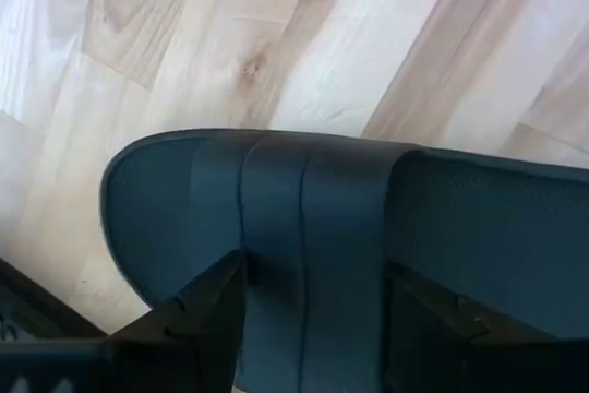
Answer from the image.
Please say if the black slide located at column 351, row 229 is on the left or right of the tool.
Answer:
Right.
Teleop check: in the wrist view, should I jog up or down to line up with the black slide located at column 351, row 229, and how far?
Answer:
Up by 1.5 cm.
